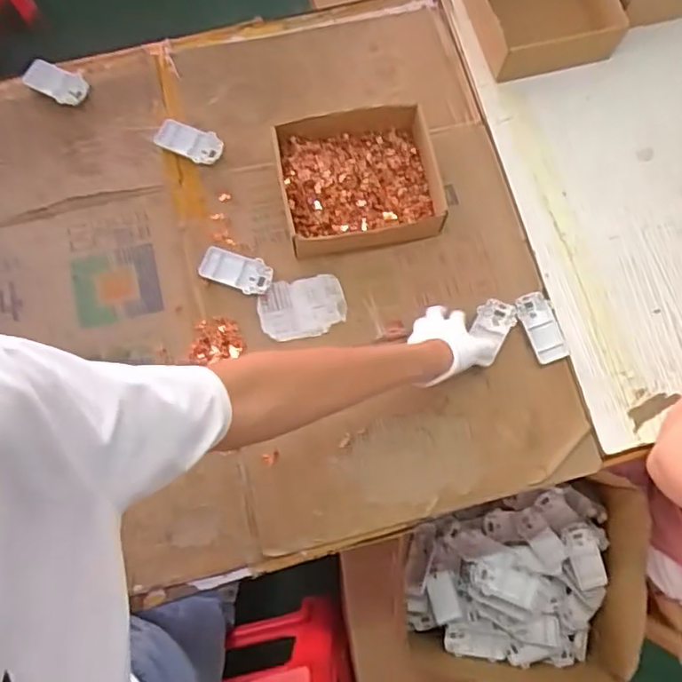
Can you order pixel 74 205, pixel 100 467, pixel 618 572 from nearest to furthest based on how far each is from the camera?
pixel 100 467 < pixel 74 205 < pixel 618 572

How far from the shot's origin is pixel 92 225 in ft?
2.784

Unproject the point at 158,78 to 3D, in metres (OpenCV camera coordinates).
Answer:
(-0.269, -0.387, 0.928)

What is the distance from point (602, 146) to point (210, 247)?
568 millimetres

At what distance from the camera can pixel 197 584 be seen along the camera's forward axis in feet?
2.460

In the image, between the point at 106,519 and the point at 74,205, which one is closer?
the point at 106,519

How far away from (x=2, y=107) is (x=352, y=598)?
0.936m

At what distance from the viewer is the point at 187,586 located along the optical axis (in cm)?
74.7

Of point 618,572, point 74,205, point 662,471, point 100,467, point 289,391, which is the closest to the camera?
point 100,467

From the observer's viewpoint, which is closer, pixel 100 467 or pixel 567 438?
pixel 100 467

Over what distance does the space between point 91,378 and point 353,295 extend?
0.533 meters

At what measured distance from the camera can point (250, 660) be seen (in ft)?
3.750

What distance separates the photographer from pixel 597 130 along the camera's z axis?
90.1 centimetres

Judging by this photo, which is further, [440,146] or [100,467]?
[440,146]

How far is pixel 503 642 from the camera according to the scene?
0.936 metres

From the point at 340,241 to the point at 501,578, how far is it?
0.555 m

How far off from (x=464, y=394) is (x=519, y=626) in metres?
0.392

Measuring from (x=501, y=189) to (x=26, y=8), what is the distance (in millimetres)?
1475

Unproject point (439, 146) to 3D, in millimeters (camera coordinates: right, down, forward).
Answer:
(141, -278, 903)

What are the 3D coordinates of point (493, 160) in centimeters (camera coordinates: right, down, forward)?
(21.8, -25.9, 90.2)

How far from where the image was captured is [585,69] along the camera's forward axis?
36.89 inches

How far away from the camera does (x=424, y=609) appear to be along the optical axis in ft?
3.250

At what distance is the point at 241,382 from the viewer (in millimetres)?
510
